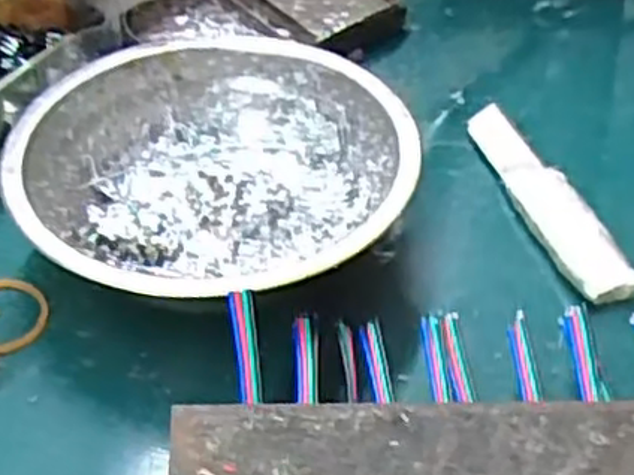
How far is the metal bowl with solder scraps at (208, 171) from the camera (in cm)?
31.1
